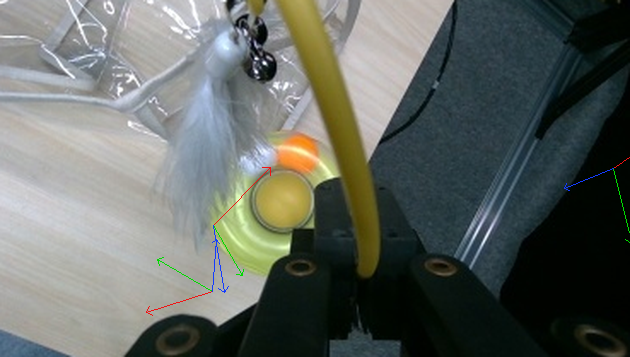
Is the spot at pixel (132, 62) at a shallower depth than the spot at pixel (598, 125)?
yes
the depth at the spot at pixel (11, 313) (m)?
0.36
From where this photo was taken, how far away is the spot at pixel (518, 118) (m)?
1.25
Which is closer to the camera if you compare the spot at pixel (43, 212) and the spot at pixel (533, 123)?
spot at pixel (43, 212)
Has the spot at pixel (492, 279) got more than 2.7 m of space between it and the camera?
no
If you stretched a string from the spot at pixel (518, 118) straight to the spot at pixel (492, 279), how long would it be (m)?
0.55
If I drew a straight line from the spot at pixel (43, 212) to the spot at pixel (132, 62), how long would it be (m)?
0.17
